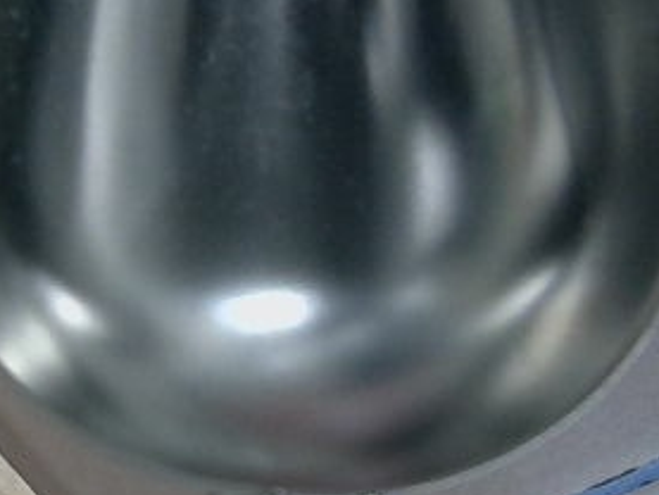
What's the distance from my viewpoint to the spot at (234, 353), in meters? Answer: 0.101 m
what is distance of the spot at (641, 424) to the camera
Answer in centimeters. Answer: 43.0 cm
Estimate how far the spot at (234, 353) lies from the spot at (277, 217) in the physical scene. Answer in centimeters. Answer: 1.3 cm
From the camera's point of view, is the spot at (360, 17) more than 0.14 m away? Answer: no
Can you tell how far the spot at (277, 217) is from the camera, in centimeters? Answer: 10.2 cm
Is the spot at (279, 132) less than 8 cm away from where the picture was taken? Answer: no
